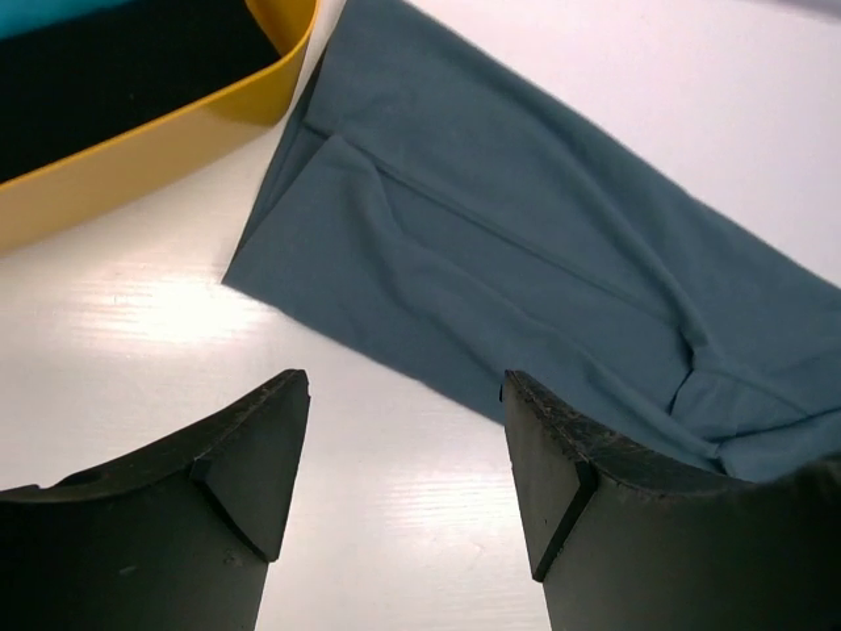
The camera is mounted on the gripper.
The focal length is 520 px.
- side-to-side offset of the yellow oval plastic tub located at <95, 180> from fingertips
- Left by 0.157 metres
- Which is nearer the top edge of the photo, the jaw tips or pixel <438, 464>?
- The jaw tips
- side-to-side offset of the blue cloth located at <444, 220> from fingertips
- Right by 0.022 metres
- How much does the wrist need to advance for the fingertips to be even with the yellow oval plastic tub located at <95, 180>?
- 0.133 metres
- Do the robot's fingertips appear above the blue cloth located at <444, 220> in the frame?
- No
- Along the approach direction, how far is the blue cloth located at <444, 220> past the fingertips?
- 0.215 metres
